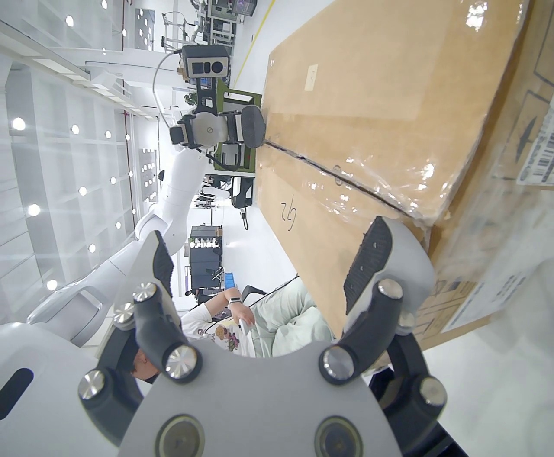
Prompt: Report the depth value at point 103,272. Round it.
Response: around 46 cm

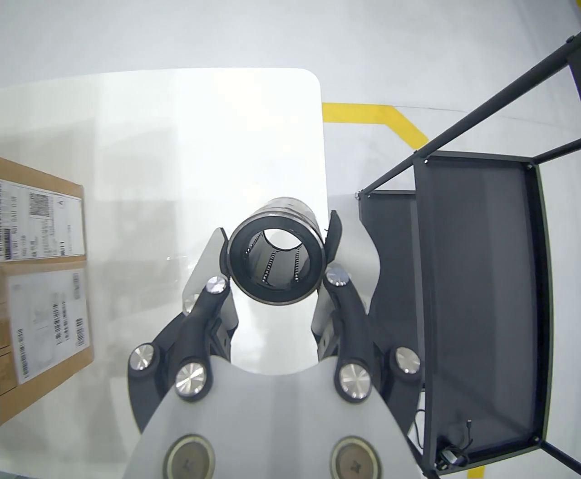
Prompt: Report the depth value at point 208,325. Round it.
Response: around 8 cm

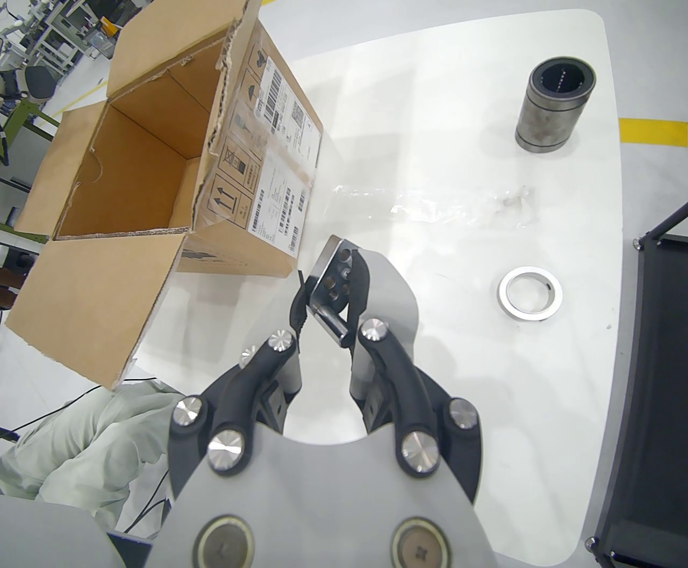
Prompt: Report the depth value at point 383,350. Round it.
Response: around 8 cm

